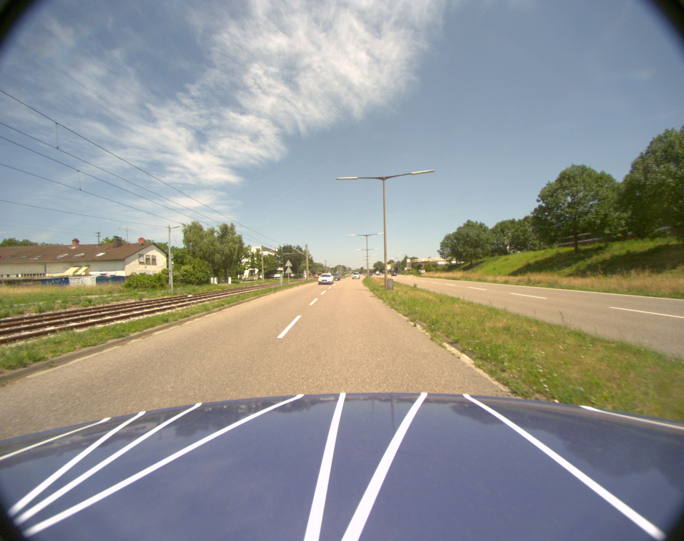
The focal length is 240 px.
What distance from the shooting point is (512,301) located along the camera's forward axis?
39.5 feet

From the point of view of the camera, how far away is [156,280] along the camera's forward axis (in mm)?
27145

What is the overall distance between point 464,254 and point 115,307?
65764 mm

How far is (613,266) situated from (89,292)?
49.5 metres

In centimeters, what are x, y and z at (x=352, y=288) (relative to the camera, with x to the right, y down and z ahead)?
(94, 154, 2414)

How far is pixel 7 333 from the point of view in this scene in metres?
7.88

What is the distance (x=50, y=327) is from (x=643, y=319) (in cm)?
1940

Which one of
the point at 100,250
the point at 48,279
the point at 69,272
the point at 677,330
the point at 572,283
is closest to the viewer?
the point at 677,330

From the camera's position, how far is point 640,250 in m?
22.0

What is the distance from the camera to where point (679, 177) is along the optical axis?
16432mm

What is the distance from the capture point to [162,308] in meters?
12.9

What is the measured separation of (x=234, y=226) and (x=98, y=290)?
2927 cm

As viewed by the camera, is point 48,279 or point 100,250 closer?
point 48,279

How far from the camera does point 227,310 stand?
11.0 meters

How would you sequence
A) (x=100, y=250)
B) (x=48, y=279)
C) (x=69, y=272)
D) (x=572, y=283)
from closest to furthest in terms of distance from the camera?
(x=572, y=283) < (x=48, y=279) < (x=69, y=272) < (x=100, y=250)

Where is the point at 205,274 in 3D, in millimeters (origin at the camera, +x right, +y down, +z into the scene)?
(-21092, 159, 36755)

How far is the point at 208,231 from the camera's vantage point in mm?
50617

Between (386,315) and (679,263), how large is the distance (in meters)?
24.4

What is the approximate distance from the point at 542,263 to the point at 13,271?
71.5m

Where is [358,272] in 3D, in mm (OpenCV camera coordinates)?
(4286, -284, 68693)

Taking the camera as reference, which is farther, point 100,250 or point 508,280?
point 100,250

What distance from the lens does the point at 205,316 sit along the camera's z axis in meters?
9.24
